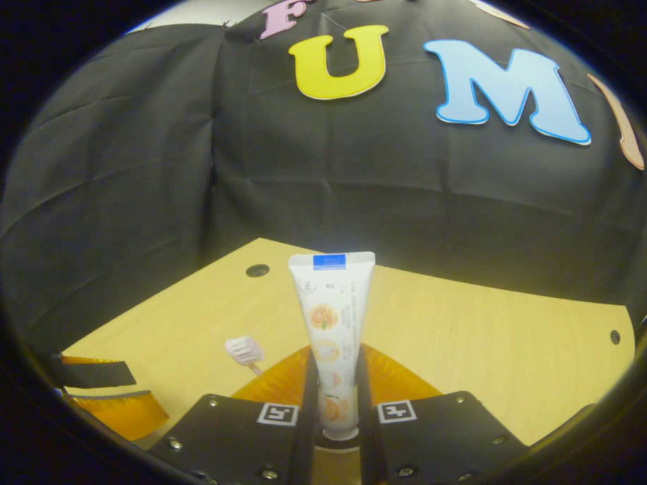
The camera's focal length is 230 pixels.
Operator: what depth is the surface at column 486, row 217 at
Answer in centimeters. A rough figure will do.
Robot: approx. 39 centimeters
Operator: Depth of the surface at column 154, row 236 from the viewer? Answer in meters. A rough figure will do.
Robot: approx. 0.67 meters
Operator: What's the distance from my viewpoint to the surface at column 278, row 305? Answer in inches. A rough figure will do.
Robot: approx. 15 inches
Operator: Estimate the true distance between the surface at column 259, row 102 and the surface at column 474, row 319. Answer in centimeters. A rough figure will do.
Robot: approx. 89 centimeters
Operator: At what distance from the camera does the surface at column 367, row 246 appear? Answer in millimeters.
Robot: approx. 599 millimeters
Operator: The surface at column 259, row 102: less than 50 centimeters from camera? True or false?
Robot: false
